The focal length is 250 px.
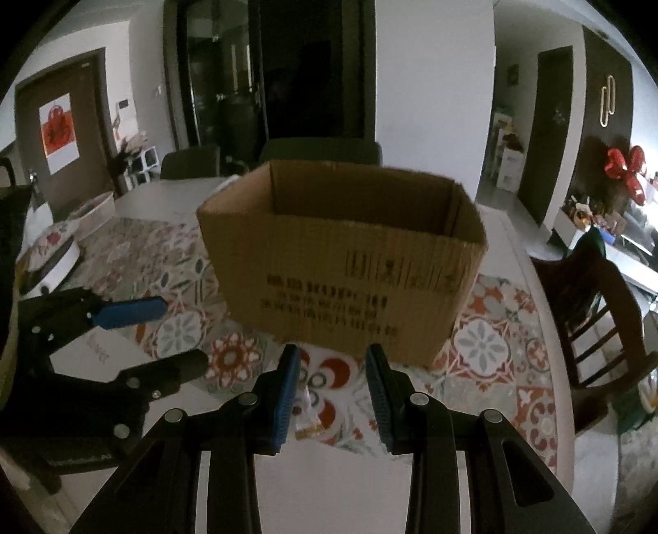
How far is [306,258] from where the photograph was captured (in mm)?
186

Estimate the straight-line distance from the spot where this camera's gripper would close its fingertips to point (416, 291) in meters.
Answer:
0.081

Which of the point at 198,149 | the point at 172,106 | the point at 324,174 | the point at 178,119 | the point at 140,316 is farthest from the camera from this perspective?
the point at 178,119

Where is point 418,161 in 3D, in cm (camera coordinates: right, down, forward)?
(46.0, -65.2, 119.8)

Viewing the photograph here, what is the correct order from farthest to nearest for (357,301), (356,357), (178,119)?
1. (178,119)
2. (356,357)
3. (357,301)

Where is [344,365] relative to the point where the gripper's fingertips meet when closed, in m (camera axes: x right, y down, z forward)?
(0.010, 0.049, 0.123)

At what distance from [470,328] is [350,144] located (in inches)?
22.60

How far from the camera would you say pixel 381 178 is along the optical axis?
10.48 inches

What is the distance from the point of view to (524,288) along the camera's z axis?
0.322 meters

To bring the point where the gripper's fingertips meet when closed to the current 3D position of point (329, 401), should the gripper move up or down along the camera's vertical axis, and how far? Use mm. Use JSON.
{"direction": "down", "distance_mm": 76}

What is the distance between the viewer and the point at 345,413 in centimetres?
21.3

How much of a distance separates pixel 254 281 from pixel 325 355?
108 mm

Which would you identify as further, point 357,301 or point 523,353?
point 523,353

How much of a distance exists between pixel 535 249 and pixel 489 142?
77.59 inches

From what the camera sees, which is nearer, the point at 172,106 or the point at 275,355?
the point at 275,355

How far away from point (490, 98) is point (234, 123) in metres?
1.626

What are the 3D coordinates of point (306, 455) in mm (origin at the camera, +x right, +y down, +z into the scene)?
(-23, 150, 182)

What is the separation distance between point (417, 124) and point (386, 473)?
137.5 cm

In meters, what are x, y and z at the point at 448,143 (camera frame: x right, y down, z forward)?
(0.600, -0.721, 1.074)

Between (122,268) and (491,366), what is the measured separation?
0.652 m

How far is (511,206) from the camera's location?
2349 millimetres

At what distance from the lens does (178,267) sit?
384 mm

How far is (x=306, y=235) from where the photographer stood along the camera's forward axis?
0.563ft

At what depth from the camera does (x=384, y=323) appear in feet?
0.685

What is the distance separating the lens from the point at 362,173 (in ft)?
0.882

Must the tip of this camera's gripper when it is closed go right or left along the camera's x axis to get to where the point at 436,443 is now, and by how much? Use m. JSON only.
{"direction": "right", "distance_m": 0.027}
